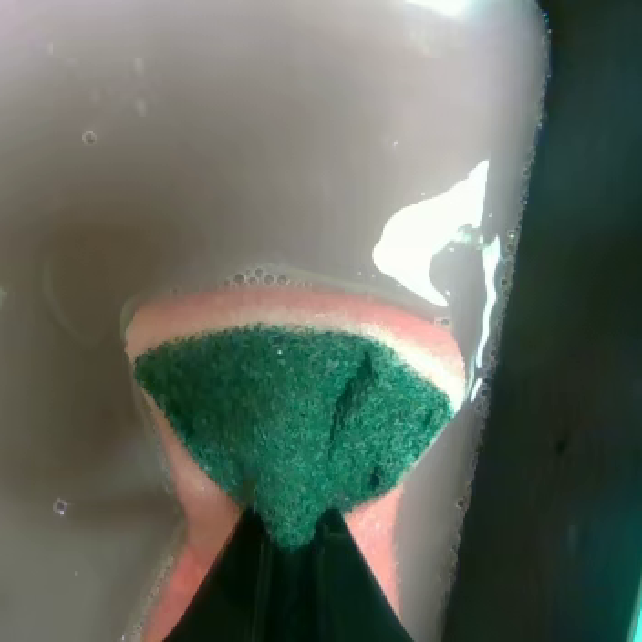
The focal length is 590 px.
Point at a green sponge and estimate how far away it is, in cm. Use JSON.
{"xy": [305, 416], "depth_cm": 9.2}
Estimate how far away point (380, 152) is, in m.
0.10
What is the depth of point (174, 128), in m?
0.10
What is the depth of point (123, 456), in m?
0.11
